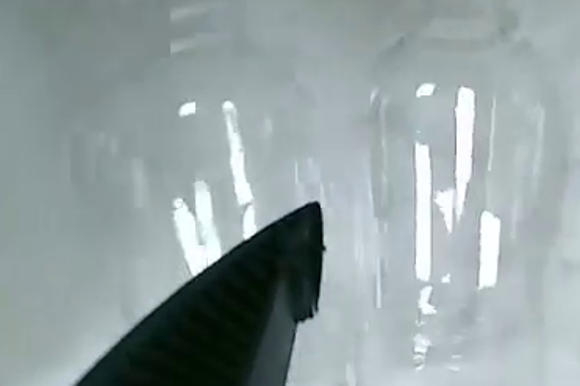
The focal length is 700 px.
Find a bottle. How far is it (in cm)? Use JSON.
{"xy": [466, 130], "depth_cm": 16.0}
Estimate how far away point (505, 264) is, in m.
0.173
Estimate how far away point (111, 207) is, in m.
0.159
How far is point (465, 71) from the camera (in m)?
0.155
